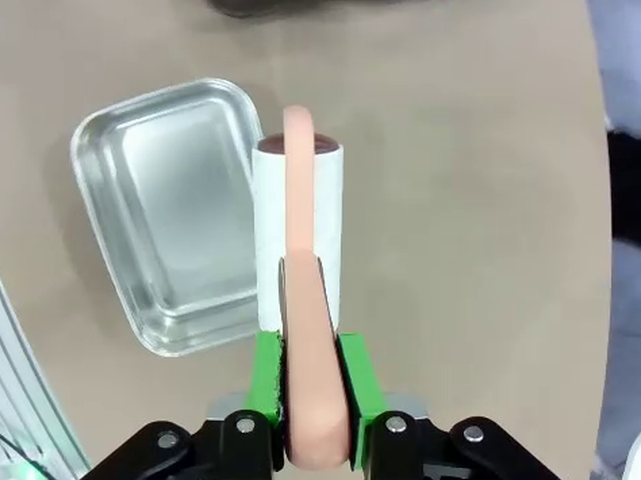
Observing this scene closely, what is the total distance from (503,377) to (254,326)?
0.945 ft

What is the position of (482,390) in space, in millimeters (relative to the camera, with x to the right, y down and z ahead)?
(171, 159, 485)

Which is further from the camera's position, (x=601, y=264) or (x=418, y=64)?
(x=601, y=264)

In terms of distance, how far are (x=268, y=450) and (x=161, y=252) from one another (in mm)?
308

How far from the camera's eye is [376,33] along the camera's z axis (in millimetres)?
370

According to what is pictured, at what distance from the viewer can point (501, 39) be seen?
39.1cm

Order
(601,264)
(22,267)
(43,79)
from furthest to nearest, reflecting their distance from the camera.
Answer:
(601,264)
(22,267)
(43,79)

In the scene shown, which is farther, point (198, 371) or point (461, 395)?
point (461, 395)

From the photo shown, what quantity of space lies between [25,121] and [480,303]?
0.436 m

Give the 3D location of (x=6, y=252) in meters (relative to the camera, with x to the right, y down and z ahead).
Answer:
(-0.263, 0.010, 0.352)

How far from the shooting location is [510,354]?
0.481m

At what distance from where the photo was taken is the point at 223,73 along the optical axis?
355mm

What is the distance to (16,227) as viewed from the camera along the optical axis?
35.0 cm

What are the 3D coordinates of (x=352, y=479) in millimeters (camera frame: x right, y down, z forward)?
(34, 257, 484)

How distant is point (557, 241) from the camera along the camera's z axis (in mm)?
457

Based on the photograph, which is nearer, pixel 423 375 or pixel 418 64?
pixel 418 64

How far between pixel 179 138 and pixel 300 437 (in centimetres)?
29.6

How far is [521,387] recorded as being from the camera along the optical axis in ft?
1.632

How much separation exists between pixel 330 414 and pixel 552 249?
415mm

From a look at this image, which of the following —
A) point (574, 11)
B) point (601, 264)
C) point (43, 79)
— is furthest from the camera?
point (601, 264)

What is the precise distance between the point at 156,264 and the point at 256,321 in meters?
0.096

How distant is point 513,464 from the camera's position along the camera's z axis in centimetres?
9.2

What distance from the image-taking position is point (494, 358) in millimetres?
477
